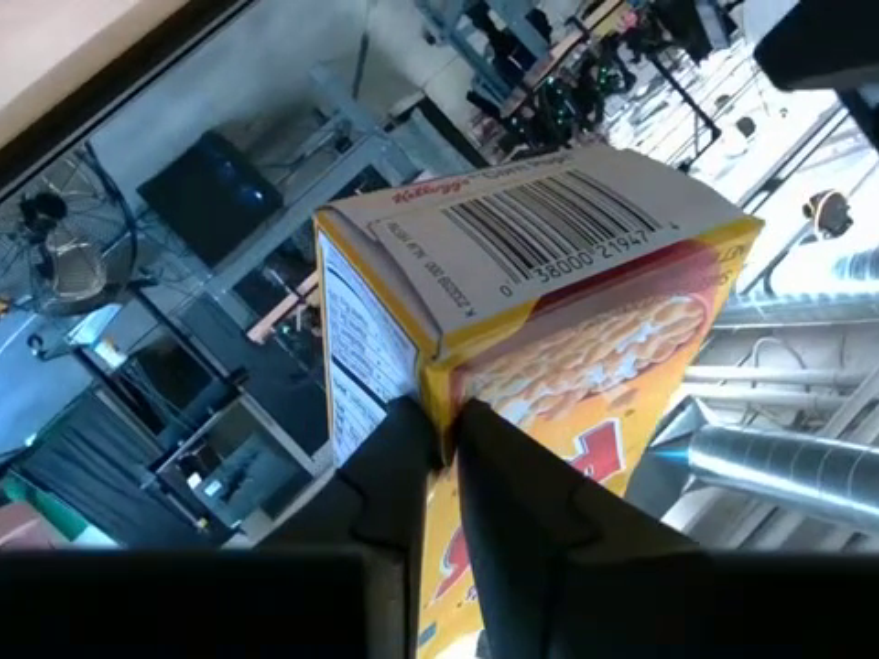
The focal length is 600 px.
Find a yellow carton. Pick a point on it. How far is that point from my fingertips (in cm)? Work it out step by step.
Where the fingertips would meet: pixel (446, 426), depth ≈ 10.9 cm
Yellow carton: pixel (528, 277), depth ≈ 10.5 cm
Ahead = object depth − fingertip depth = 10.5 − 10.9 = -0.4 cm
Right of the fingertips ≈ 1.4 cm
Down from the fingertips ≈ -2.7 cm
Distance = √(ahead² + right² + down²) = √((-0.4)² + 1.4² + (-2.7)²) = 3.1 cm
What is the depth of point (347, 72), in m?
3.44
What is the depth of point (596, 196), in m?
0.12
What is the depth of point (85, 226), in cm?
162.3
